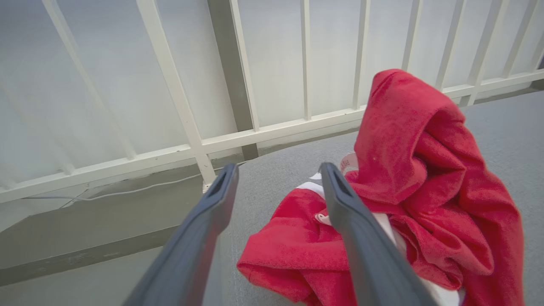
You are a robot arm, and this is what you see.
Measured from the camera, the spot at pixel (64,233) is 59.1cm away.
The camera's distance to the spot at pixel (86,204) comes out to 67.8cm.
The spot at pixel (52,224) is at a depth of 61.7cm.
